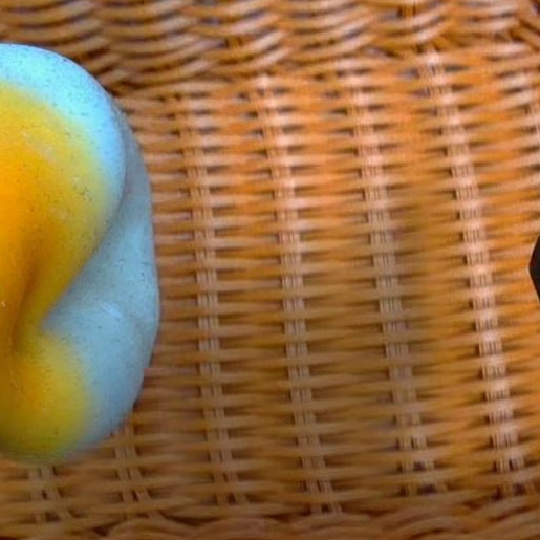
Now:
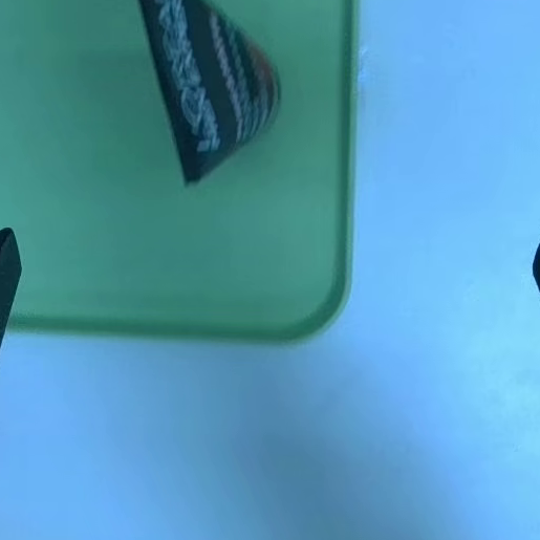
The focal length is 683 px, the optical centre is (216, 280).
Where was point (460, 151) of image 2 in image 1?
out of view
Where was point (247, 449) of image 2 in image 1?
out of view
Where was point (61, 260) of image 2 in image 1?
out of view
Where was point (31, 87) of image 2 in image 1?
out of view
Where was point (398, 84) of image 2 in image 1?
out of view
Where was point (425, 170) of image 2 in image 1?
out of view
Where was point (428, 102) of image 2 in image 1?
out of view
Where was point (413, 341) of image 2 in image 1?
out of view
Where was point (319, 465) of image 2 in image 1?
out of view
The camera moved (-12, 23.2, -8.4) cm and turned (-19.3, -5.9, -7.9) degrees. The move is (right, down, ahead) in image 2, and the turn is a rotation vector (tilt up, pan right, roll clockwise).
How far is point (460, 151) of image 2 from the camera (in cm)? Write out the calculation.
In image 1: out of view, so can't triangulate
Depth by eye ≈ 31.0 cm
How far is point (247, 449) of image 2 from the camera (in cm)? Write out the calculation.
In image 1: out of view, so can't triangulate
Depth by eye ≈ 35.3 cm
